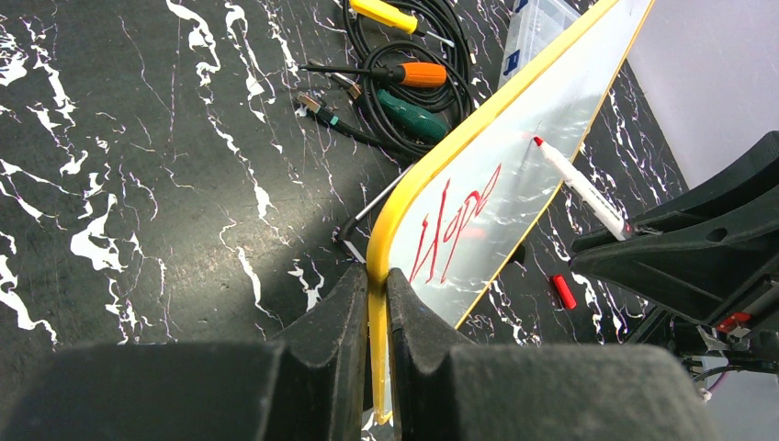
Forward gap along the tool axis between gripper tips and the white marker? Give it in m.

About 0.071m

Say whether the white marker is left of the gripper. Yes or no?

No

